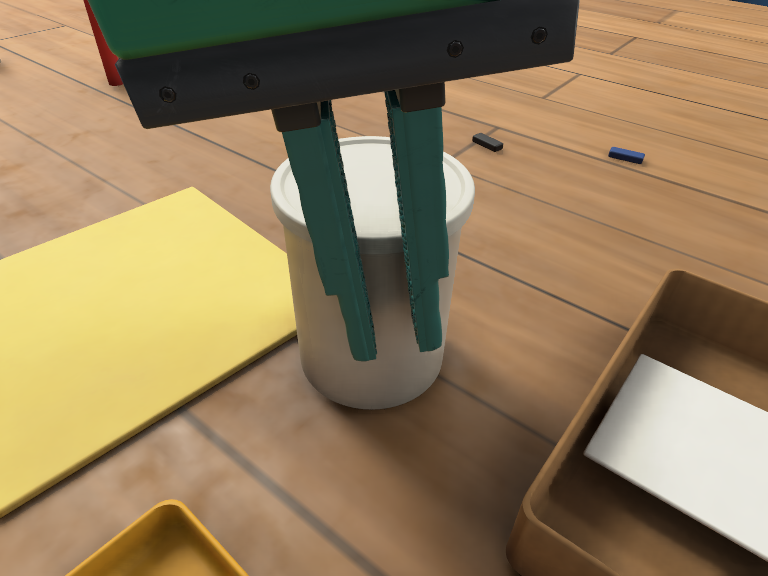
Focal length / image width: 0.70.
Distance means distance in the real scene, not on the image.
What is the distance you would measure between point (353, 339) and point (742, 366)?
0.275m

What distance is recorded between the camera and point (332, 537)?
27.0 cm

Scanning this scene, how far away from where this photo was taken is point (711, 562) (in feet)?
0.858

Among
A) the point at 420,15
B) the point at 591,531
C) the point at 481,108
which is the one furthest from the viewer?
the point at 481,108

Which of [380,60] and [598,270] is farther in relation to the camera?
[598,270]

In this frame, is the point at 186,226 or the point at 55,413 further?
the point at 186,226

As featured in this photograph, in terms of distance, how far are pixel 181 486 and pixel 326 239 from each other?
171 millimetres

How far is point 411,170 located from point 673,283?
0.256 m

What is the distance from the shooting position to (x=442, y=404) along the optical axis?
333mm

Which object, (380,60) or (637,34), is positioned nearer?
(380,60)

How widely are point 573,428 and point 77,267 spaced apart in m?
0.370

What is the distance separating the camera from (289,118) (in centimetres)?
17.3

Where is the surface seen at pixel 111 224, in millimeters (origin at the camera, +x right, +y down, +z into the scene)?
(-231, -54, 463)

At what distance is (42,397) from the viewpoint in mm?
324

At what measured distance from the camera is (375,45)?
0.152 meters

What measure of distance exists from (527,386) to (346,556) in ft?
0.499

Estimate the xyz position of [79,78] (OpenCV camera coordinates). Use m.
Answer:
(-0.409, -0.282, 0.735)

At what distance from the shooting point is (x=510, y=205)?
0.511 meters

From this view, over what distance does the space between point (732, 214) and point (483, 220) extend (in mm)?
234

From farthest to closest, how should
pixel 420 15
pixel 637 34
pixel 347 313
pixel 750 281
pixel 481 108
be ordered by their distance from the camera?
pixel 637 34 → pixel 481 108 → pixel 750 281 → pixel 347 313 → pixel 420 15

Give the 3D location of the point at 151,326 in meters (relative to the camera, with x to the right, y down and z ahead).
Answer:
(-0.158, 0.026, 0.371)

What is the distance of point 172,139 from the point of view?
1.972ft

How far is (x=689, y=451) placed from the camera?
0.927ft
